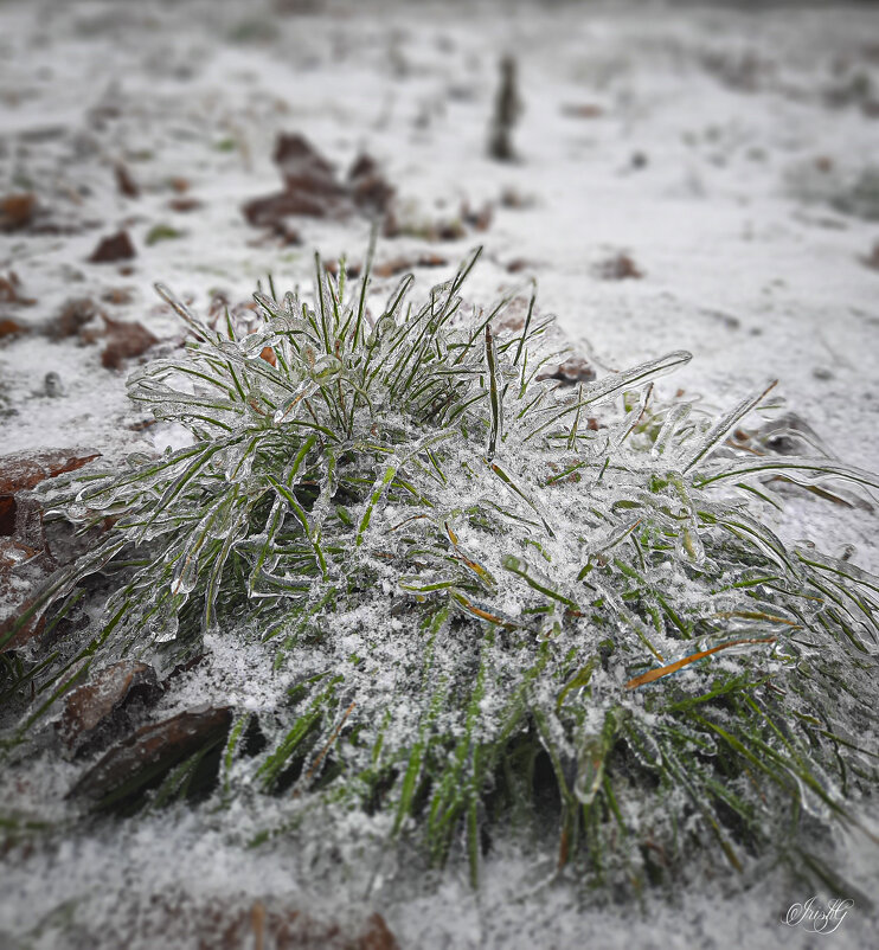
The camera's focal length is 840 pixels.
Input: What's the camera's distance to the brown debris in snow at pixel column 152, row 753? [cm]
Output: 27.3
